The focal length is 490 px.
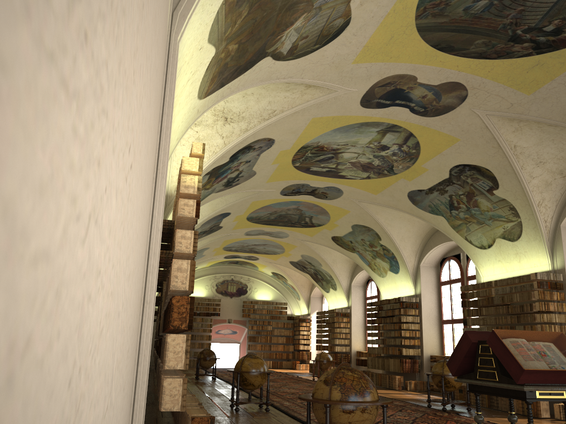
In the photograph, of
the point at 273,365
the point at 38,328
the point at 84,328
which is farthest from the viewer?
the point at 273,365

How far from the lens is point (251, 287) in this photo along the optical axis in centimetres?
3749

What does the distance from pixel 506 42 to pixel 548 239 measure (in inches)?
280

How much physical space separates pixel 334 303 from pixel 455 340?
11686 mm

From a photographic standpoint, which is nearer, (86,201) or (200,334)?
(86,201)

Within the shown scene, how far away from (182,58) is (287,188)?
45.0ft

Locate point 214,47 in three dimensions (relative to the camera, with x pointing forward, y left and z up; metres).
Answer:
(5.93, 0.83, 2.11)

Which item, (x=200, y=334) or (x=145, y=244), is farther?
(x=200, y=334)

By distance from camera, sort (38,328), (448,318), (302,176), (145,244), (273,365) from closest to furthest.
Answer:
(38,328)
(145,244)
(302,176)
(448,318)
(273,365)

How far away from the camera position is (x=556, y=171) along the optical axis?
1339cm

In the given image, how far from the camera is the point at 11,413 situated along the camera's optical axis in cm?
39

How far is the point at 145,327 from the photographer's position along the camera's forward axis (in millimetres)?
3619

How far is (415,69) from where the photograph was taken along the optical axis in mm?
10506

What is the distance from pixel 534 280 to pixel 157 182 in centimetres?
1306

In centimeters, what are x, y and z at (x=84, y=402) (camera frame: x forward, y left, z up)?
(85, 34, -31)

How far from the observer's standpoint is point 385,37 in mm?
9132

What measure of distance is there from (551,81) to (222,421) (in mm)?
10096

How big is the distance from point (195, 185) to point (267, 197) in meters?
11.7

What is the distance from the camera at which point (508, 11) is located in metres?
8.66

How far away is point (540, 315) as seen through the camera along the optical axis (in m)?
13.3

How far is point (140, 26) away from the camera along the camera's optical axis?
1278 mm

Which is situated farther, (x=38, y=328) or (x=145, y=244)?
(x=145, y=244)

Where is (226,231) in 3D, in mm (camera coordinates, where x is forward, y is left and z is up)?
(24395, 2820, -461)
